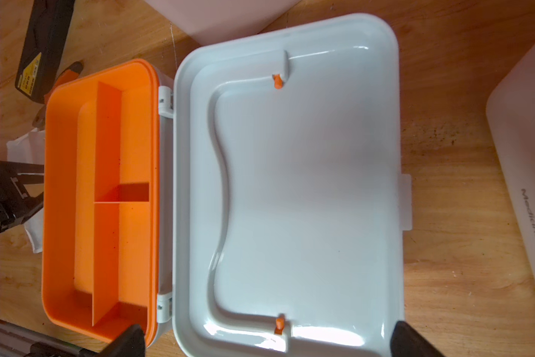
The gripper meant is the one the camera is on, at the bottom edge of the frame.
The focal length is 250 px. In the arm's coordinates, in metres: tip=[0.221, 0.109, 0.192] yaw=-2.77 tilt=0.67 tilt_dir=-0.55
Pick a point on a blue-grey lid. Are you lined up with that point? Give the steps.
Blue-grey lid: pixel (306, 206)
Where the gripper would land if it went straight down: (328, 276)
Error right in the image ~ -0.016 m
Error up in the image ~ 0.047 m
Image right, in the arm's axes = (cos(yaw), sin(yaw)) = (cos(-2.77), sin(-2.77)) = (-0.932, -0.363)
Image up, in the arm's axes = (-sin(yaw), cos(yaw)) = (0.363, -0.932)
Move = error right * image right + error up * image up = -0.016 * (-0.932, -0.363) + 0.047 * (0.363, -0.932) = (0.032, -0.038) m
Target = tip + move = (0.221, 0.109) + (0.032, -0.038) = (0.253, 0.071) m
Length of the move = sqrt(0.032**2 + (-0.038)**2) = 0.050 m
Lined up (within 0.02 m)? 0.050 >= 0.02, so no
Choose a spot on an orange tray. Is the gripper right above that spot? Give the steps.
Orange tray: pixel (133, 253)
Where the gripper would land if it went straight down: (328, 276)
Error right in the image ~ -0.176 m
Error up in the image ~ 0.004 m
Image right, in the arm's axes = (cos(yaw), sin(yaw)) = (cos(-2.77), sin(-2.77)) = (-0.932, -0.363)
Image up, in the arm's axes = (-sin(yaw), cos(yaw)) = (0.363, -0.932)
Move = error right * image right + error up * image up = -0.176 * (-0.932, -0.363) + 0.004 * (0.363, -0.932) = (0.165, 0.060) m
Target = tip + move = (0.221, 0.109) + (0.165, 0.060) = (0.386, 0.169) m
Length of the move = sqrt(0.165**2 + 0.060**2) = 0.176 m
Lined up (within 0.02 m)? 0.176 >= 0.02, so no
